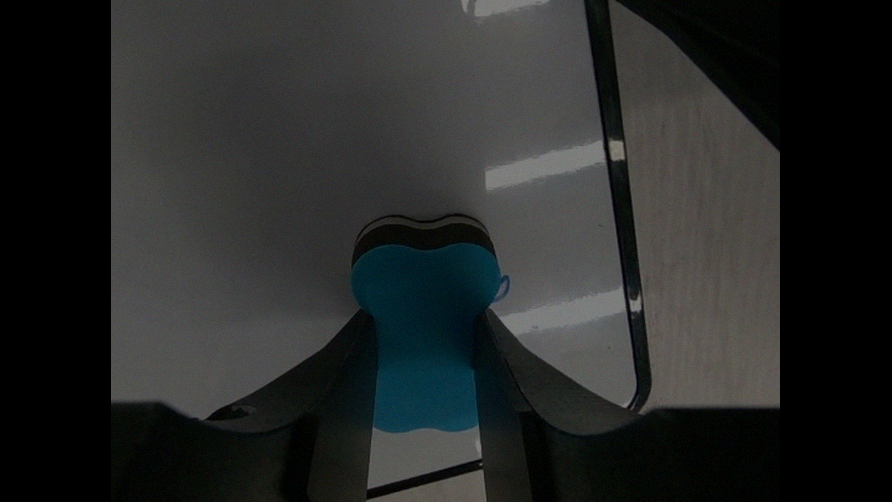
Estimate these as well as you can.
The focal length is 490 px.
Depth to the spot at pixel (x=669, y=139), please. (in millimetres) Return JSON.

{"result_mm": 142}

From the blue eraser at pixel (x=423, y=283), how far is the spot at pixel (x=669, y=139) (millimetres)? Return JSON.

{"result_mm": 82}

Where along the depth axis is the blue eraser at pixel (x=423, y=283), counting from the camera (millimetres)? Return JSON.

{"result_mm": 133}

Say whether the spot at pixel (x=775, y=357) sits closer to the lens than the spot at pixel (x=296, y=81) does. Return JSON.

{"result": false}

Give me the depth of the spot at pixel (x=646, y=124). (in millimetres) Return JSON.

{"result_mm": 139}

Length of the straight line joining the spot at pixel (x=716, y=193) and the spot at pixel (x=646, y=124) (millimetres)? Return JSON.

{"result_mm": 35}

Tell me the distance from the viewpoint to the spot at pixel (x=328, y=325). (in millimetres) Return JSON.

{"result_mm": 164}

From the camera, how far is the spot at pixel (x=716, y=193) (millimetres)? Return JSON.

{"result_mm": 153}

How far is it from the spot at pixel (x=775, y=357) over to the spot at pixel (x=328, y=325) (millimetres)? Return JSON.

{"result_mm": 173}

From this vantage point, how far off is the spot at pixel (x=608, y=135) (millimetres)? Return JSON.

{"result_mm": 140}

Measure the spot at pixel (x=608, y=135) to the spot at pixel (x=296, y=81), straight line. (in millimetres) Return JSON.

{"result_mm": 87}

